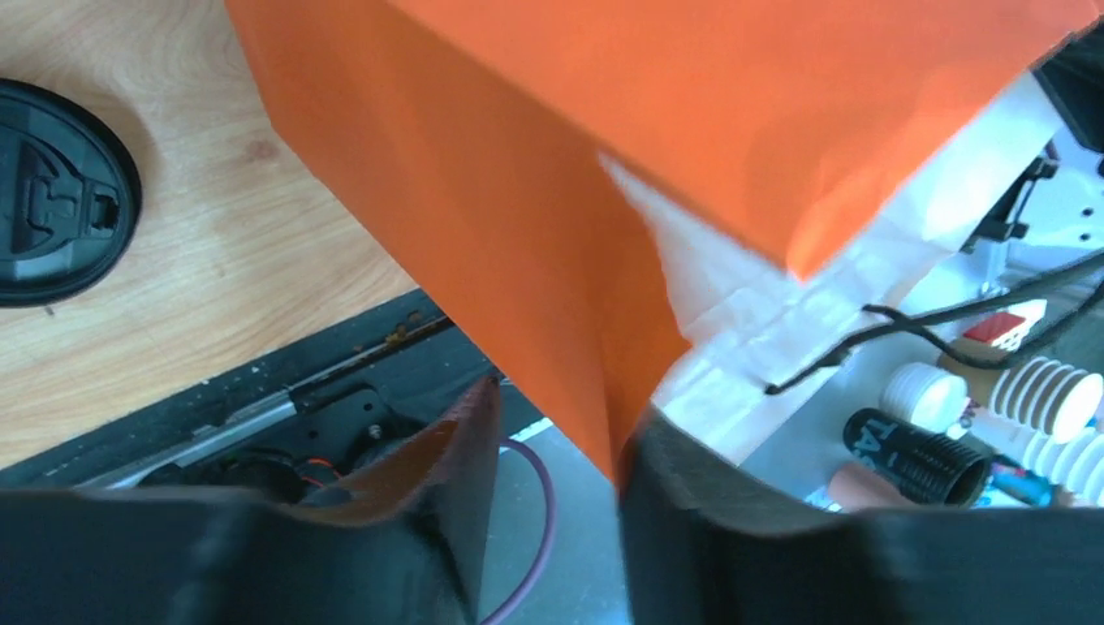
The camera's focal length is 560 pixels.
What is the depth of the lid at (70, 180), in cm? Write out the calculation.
Physical span: about 8.7 cm
Endpoints: (70, 102), (70, 296)
Span in pixels = 296 - 102 = 194 px
Distance from the camera = focal length * physical span / span in pixels = 560 * 8.7 / 194 = 25.1 cm
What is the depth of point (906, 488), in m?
0.65
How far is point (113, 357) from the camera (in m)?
0.32
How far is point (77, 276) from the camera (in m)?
0.26
